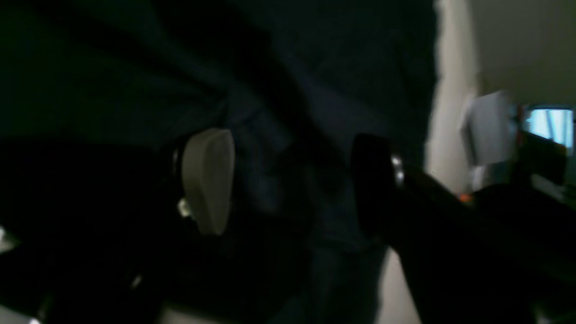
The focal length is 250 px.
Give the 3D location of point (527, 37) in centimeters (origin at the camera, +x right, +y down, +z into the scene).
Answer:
(36.7, -19.3, 37.2)

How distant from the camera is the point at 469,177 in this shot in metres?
0.474

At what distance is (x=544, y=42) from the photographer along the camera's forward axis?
1.201ft

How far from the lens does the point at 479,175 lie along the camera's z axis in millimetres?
494

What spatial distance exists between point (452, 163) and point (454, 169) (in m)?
0.017

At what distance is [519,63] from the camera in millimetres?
404

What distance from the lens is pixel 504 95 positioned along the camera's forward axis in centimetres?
43.8

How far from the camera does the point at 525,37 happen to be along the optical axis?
37.4cm

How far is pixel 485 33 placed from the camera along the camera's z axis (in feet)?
1.298

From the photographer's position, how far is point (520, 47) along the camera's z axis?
1.267 feet

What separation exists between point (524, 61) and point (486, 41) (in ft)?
0.226

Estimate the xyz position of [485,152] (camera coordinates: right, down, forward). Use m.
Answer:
(0.378, -0.018, 0.472)

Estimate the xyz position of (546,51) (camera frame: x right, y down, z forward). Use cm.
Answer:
(39.9, -17.1, 37.3)

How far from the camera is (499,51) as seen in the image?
406 mm
